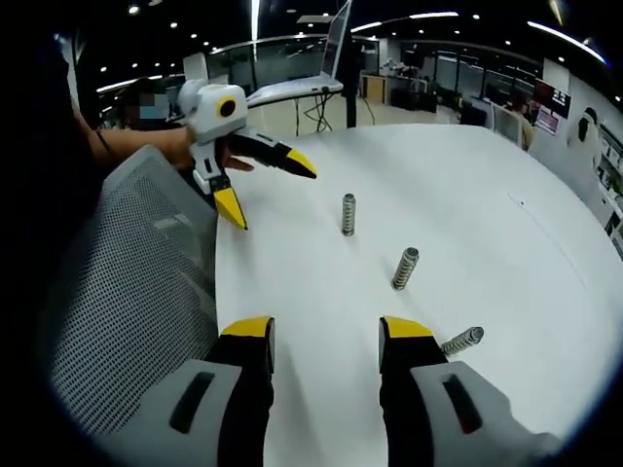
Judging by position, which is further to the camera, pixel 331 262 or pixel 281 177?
pixel 281 177

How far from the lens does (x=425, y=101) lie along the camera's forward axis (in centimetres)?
377.2

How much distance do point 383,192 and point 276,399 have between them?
33.0 centimetres

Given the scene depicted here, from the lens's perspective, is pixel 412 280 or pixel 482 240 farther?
pixel 482 240

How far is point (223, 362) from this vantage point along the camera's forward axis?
0.205ft

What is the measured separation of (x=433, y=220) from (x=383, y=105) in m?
5.192

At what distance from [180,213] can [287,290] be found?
207mm

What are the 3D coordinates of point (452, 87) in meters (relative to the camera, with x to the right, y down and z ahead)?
(3.197, -3.462, 3.271)

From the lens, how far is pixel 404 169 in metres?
0.392

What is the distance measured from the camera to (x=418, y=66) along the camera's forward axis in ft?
11.031

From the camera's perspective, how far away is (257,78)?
3590 millimetres

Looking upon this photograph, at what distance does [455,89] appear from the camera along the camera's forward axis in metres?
3.255

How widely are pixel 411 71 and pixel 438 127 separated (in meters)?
4.807

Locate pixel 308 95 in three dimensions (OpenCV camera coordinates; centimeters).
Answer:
(-2.7, -33.1, 42.8)

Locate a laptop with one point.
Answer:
(307, 84)

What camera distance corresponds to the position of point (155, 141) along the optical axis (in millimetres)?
224

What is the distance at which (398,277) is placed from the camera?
0.200 metres
